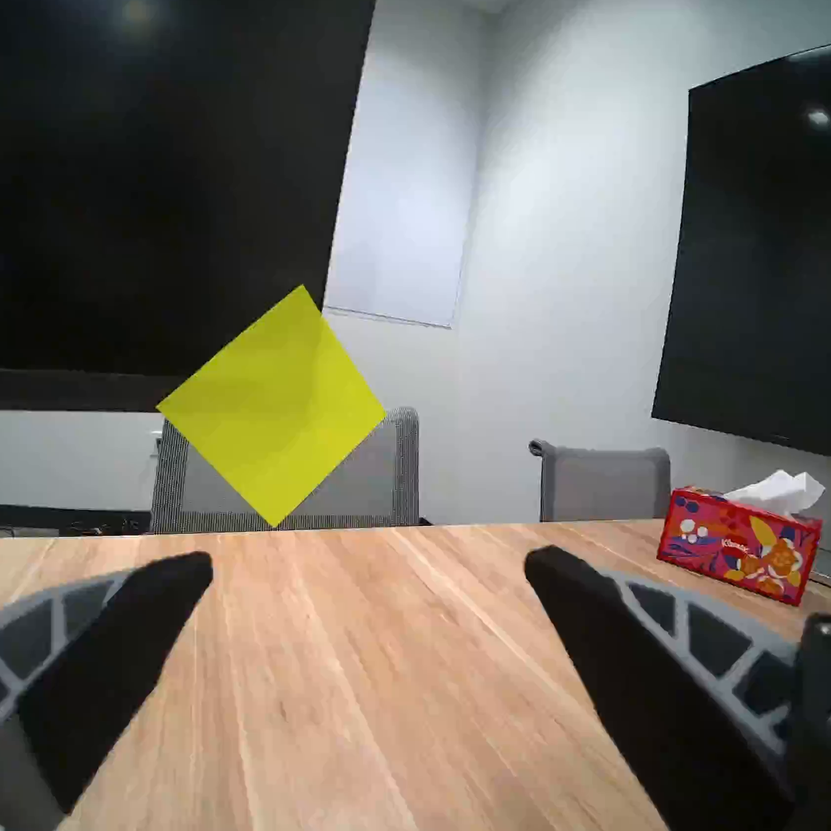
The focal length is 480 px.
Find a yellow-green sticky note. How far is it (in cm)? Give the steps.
Pixel: (280, 403)
Edge pixels: (214, 468), (346, 352)
Span in the image = sqrt((346 - 214)^2 + (468 - 352)^2) = 176 px
Actual span ≈ 7.6 cm
Depth = focal length * actual span / span in the image = 480 * 7.6 / 176 = 20.7 cm
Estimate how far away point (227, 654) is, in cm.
38.9
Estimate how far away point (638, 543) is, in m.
0.833
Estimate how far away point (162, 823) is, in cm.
22.6
